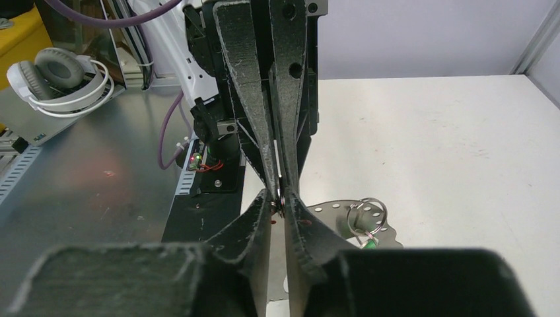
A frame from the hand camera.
Given the spot at (541, 137) and the spot at (24, 35), return the one farther from the camera. Reply in plain English. -> The spot at (24, 35) is the more distant one.
In three-dimensional space, how far apart are the spot at (348, 179) and the spot at (541, 137), in metres? Round it. Reply in plain English. -> Around 0.42 m, point to point.
Camera-to-spot at (518, 148) range, in metres? Round it. Reply in plain English. -> I'd say 0.56 m.
Given the spot at (105, 230) and the spot at (434, 93), return the one closer to the camera. Reply in plain English. -> Looks like the spot at (105, 230).
Could you estimate how far the spot at (353, 26) is from the camera, in metres? Round it. Reply in plain English. -> 0.69 m or so.
The spot at (348, 179) — depth, in metres? Round it. Reply in plain English. -> Maybe 0.53 m.
Estimate the true distance between the spot at (434, 93) and the spot at (353, 26). Use metres. Round it. Reply in plain English. -> 0.26 m
Estimate the distance that separates the spot at (105, 230) and the spot at (24, 35). Use metres. Round it. Reply in plain English. -> Around 0.68 m.
